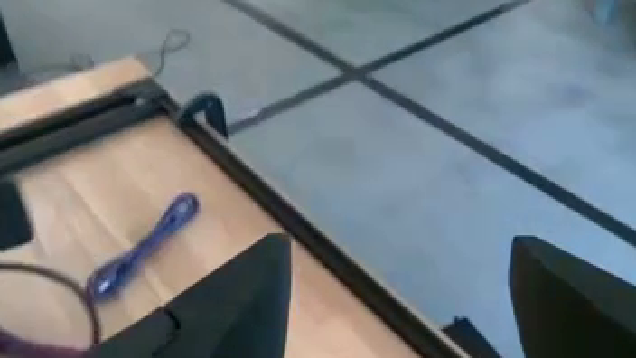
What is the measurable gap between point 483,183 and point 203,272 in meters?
1.54

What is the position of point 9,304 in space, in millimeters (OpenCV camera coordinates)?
(-314, 128, 622)

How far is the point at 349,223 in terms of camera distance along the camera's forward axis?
188.2 cm

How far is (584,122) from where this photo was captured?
90.73 inches

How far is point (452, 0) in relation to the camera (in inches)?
125.08

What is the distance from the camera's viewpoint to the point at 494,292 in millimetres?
1666

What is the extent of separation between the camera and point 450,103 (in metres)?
2.40

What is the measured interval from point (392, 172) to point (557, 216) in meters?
0.57

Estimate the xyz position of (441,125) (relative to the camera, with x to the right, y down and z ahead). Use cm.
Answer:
(49.1, -21.2, 229.1)

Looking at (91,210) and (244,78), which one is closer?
(91,210)

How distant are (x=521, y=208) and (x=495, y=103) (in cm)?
63.2

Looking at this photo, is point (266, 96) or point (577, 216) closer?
point (577, 216)

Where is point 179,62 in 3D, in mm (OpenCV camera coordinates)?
(-619, -528, 2672)

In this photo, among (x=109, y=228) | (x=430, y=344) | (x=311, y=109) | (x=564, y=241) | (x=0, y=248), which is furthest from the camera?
(x=311, y=109)

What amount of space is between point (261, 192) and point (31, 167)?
31.0 centimetres

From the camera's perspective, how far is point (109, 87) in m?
0.91

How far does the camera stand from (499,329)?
157.0 centimetres

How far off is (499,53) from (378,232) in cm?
135.0

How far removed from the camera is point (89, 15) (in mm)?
3037

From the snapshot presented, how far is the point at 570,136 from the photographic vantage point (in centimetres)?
223.2

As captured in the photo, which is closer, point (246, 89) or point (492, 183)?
point (492, 183)

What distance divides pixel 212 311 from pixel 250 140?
2172 mm

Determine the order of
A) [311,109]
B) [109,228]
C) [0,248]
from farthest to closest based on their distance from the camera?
[311,109]
[109,228]
[0,248]
